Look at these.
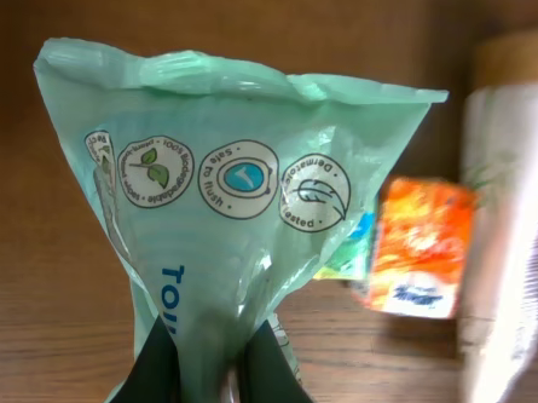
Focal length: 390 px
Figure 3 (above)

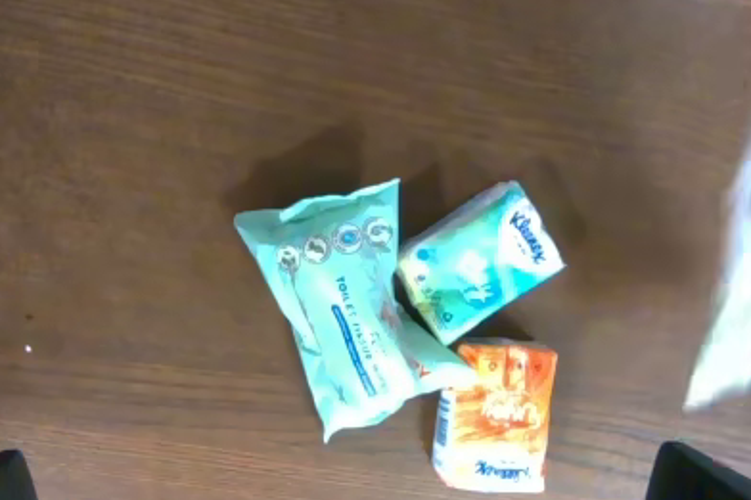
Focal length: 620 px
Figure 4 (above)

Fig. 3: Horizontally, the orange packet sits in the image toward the right.
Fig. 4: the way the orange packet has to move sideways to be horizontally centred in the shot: left.
